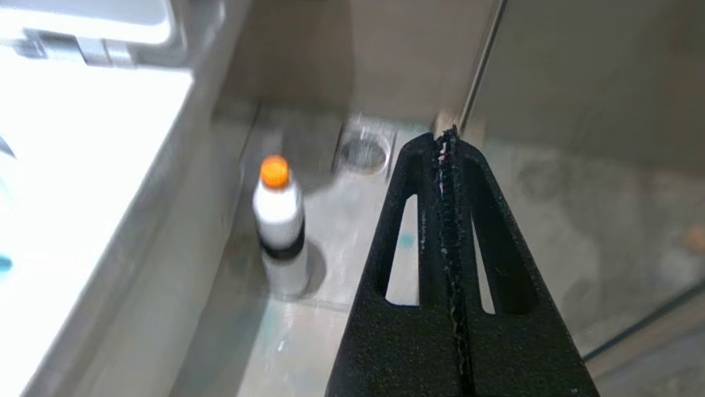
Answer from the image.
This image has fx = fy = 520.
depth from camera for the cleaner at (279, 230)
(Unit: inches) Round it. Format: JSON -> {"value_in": 24}
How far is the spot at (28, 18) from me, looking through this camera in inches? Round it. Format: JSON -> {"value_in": 17}
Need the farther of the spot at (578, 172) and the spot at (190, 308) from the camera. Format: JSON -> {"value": "spot at (578, 172)"}
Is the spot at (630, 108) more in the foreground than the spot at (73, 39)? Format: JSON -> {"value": false}
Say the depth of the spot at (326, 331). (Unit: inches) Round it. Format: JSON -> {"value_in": 30}
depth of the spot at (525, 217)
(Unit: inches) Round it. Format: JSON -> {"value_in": 34}
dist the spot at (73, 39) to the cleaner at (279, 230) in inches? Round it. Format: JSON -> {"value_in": 11}
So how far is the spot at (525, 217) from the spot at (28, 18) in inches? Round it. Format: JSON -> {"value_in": 29}
